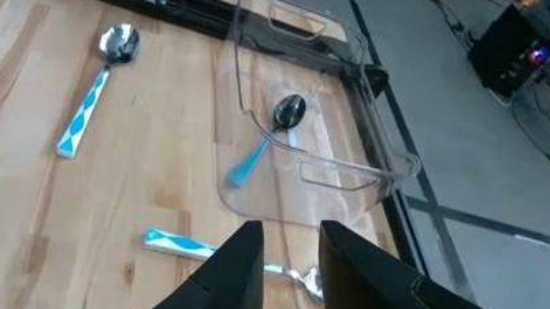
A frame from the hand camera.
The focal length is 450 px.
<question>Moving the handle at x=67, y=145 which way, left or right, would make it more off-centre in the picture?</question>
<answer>left</answer>
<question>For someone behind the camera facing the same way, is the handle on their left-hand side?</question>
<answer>yes</answer>
